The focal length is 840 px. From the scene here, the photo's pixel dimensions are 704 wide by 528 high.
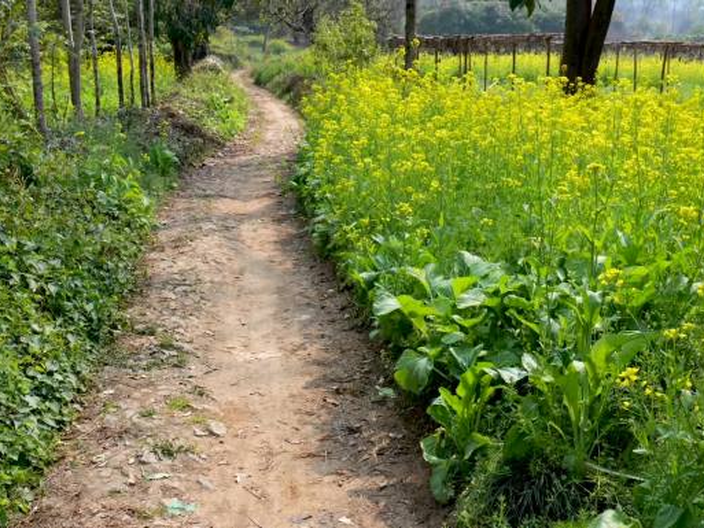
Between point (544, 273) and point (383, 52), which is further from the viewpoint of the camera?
point (383, 52)

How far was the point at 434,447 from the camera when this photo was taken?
4.71 m

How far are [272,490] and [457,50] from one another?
21.5 metres

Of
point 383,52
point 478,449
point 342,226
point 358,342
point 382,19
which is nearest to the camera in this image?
point 478,449

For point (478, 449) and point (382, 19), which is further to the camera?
point (382, 19)

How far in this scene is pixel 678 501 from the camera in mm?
3307

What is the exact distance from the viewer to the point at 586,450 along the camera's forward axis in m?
4.02

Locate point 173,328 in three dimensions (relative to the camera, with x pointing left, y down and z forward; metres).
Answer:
(1.50, 0.54, 7.05)

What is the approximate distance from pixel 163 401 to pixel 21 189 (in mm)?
2592

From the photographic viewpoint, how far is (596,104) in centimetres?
966

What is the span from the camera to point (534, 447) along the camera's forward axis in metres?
4.14

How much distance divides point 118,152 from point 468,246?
20.8 feet

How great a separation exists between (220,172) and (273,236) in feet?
14.9

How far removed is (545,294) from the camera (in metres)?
4.69

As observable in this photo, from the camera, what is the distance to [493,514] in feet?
13.3

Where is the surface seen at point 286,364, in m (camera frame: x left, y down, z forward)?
(0.51, 0.78, 6.53)

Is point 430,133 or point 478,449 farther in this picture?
point 430,133

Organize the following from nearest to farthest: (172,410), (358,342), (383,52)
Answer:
(172,410) < (358,342) < (383,52)

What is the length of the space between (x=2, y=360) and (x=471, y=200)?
4.10 m

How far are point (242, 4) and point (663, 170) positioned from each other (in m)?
32.9

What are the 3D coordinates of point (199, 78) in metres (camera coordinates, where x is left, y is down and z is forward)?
(4.24, -5.16, 23.36)

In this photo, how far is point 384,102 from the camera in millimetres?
11194

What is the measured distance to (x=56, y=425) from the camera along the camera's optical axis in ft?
17.1
